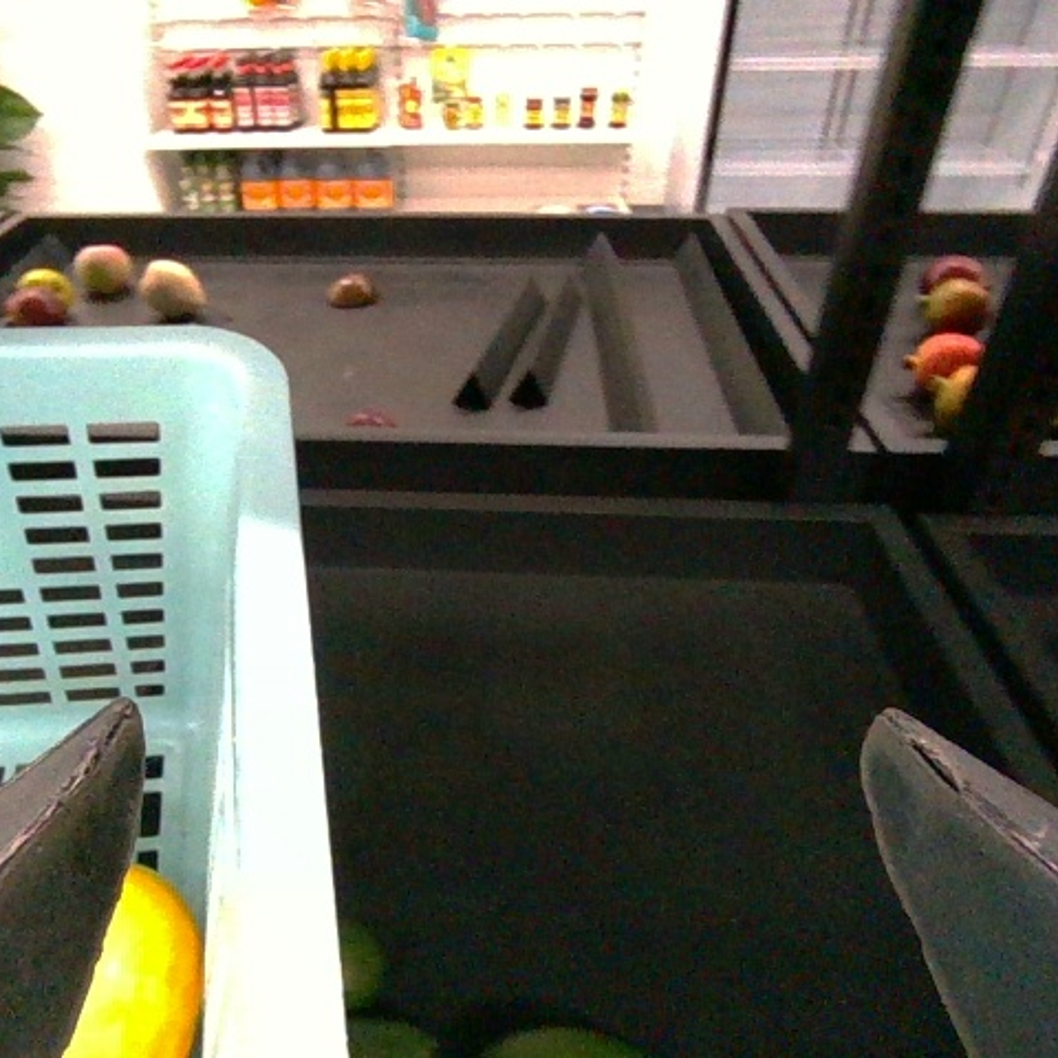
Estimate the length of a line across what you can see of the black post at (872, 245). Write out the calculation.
Actual size ≈ 5.2 cm
Opposite edges: (840, 236), (904, 254)
Size in the image = √((904 − 840)² + (254 − 236)²) = 66 px
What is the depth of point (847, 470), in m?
0.795
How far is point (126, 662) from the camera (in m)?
0.378
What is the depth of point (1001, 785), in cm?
8.5
